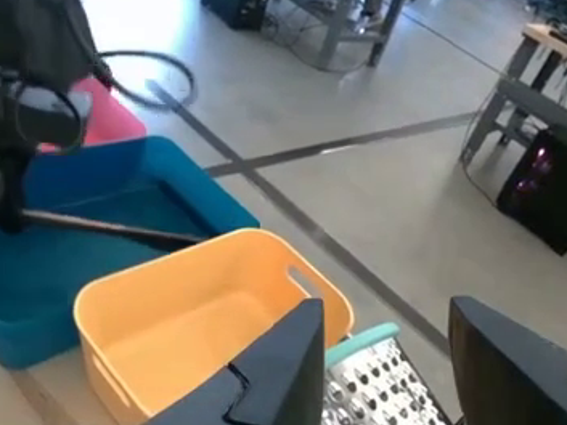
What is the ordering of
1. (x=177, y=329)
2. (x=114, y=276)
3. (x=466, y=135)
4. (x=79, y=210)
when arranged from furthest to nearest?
(x=466, y=135)
(x=79, y=210)
(x=177, y=329)
(x=114, y=276)

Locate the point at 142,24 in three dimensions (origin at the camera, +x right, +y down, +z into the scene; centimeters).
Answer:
(-80.4, -108.6, 319.4)

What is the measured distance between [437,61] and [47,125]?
4382 millimetres

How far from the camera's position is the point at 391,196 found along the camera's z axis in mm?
2466

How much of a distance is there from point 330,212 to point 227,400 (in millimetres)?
2181

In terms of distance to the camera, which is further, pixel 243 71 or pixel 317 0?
pixel 317 0

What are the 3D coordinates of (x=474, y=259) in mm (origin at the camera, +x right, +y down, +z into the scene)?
(859, 208, 2257)

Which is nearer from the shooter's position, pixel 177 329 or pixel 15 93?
pixel 15 93

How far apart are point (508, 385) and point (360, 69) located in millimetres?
3756

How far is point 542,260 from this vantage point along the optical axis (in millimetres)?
2397

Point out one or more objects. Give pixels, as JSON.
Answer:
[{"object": "utensil", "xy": [111, 228]}]

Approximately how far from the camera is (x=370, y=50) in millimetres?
3908

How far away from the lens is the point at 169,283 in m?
0.46

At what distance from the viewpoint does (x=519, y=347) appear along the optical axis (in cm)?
7.7

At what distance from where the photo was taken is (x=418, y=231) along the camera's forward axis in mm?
2298

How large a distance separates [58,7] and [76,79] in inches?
1.86

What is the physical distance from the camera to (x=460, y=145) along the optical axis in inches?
124.88

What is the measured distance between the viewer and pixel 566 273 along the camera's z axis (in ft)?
7.76
